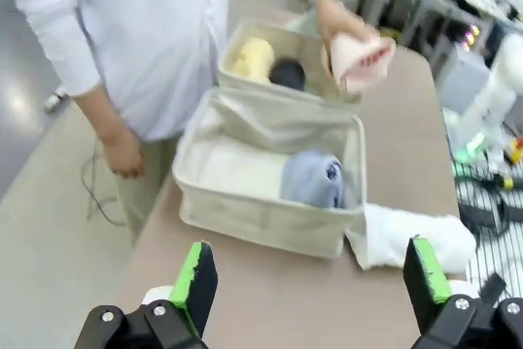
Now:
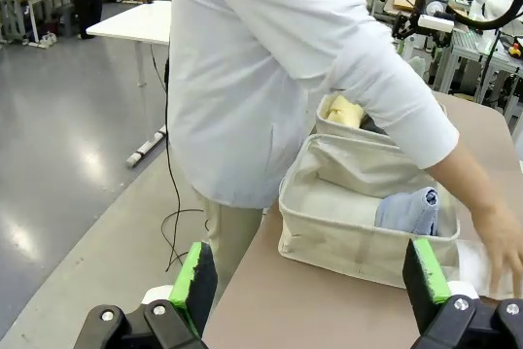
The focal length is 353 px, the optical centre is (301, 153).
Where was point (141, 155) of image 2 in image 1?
[59, 98]
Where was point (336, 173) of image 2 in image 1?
[241, 129]
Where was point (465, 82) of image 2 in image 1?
[393, 16]
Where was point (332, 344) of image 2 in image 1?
[238, 316]
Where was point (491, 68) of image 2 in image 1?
[422, 7]
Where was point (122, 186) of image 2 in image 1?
[42, 132]
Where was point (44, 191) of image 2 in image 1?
out of view
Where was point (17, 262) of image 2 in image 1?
out of view
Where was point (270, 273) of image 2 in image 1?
[173, 242]
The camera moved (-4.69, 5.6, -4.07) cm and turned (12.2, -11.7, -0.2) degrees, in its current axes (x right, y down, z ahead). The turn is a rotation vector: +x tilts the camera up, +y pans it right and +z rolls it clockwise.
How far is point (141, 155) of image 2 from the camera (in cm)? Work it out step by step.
In image 1: (59, 98)
Lens distortion: too large to triangulate
Estimated depth ≈ 196.0 cm
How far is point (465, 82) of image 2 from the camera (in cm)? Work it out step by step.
In image 1: (393, 16)
Lens distortion: too large to triangulate
Estimated depth ≈ 268.1 cm
